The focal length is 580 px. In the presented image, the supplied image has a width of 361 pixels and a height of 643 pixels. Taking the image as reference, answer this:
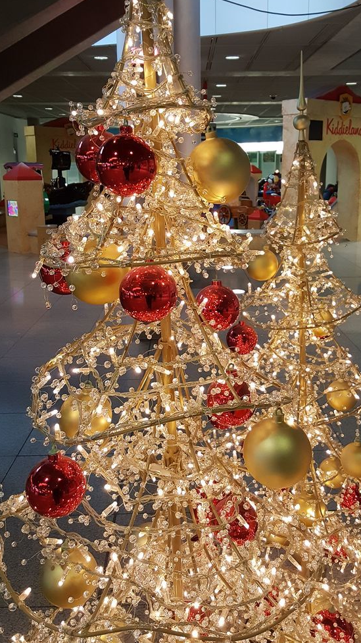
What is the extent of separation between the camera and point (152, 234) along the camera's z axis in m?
1.50

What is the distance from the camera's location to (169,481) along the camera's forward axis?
1.63 m

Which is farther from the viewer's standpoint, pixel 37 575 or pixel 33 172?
pixel 33 172

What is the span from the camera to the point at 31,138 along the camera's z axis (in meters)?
17.6

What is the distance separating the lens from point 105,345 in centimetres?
157

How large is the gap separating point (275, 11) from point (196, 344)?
10.1m

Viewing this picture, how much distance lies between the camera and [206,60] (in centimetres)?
1329

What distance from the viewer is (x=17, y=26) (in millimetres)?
3964

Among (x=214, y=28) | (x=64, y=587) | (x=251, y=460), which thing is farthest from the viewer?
(x=214, y=28)

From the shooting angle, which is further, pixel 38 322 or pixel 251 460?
pixel 38 322

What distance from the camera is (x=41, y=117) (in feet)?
87.7

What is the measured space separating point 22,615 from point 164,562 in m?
1.18

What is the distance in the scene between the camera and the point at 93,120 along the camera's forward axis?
1.36m

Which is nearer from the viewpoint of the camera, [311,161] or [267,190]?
[311,161]

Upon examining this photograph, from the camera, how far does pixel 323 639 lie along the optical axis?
1963 millimetres

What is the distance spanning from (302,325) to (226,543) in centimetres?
81

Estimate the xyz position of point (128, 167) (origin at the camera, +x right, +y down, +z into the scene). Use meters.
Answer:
(-0.11, -0.33, 1.25)

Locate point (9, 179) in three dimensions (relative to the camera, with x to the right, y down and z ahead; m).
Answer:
(-3.43, -2.85, 11.66)

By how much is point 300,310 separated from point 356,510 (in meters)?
0.77

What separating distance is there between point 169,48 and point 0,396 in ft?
12.3

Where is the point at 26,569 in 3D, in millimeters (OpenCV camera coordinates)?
(-709, 1141, 2795)

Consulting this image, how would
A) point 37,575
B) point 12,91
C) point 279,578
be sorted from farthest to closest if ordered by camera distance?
point 12,91
point 37,575
point 279,578

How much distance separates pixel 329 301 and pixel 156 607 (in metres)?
1.21
